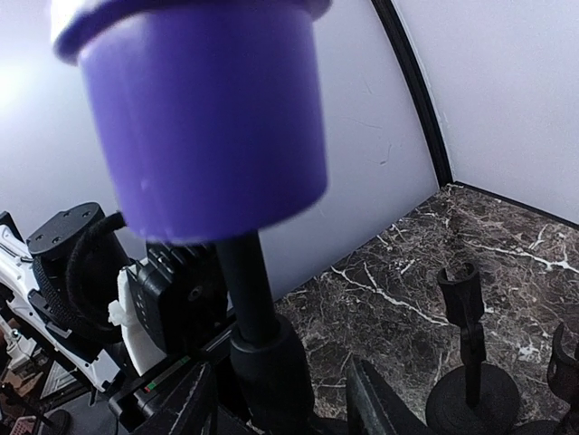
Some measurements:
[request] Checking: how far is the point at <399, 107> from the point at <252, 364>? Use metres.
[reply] 0.669 m
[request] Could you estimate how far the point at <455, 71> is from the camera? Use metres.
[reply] 0.489 m
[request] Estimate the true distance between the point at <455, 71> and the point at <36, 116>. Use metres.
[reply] 0.791 m
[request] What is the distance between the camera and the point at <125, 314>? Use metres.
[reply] 0.117 m
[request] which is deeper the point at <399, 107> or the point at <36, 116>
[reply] the point at <399, 107>
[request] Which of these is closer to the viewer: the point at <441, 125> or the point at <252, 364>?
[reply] the point at <252, 364>
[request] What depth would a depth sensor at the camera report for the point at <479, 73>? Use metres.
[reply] 0.438 m
